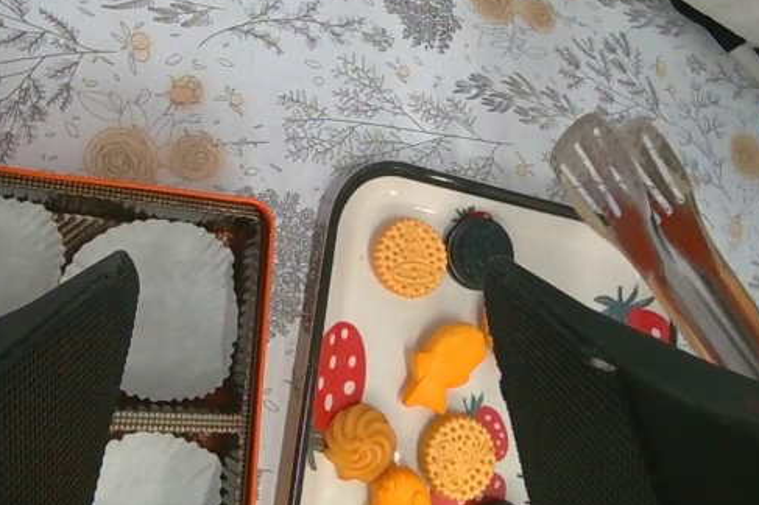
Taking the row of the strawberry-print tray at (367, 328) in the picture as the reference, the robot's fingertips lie above it.
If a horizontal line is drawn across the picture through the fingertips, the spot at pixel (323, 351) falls below it.
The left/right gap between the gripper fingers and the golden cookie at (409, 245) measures 0.05 m to the right.
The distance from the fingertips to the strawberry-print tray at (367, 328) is 0.26 m.
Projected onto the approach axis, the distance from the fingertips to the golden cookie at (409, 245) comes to 0.15 m.
